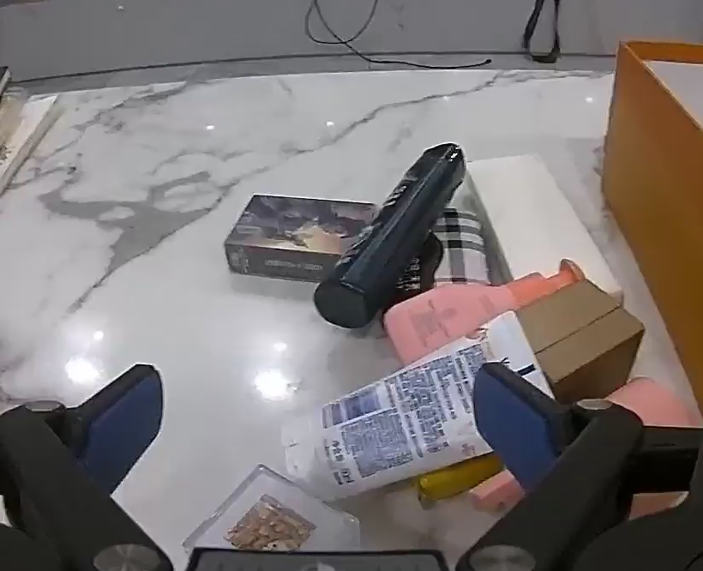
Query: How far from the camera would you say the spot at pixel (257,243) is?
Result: That's 37.8 centimeters.
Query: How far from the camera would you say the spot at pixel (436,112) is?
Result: That's 55.0 centimeters.
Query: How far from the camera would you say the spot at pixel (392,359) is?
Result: That's 33.4 centimeters.
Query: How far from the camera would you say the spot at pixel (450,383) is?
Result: That's 25.7 centimeters.
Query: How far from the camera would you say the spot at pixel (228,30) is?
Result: That's 169.4 centimeters.
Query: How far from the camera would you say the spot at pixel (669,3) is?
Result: That's 155.3 centimeters.
